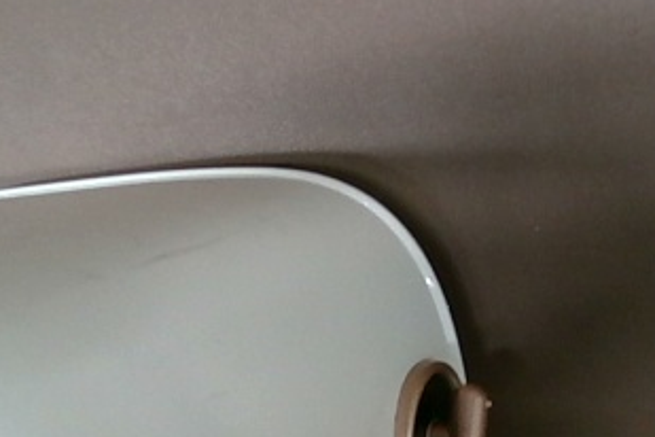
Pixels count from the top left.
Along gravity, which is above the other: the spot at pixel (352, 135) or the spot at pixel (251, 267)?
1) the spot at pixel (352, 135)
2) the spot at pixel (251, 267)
2
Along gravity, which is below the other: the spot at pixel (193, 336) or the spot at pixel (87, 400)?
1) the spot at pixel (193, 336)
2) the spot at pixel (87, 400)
1
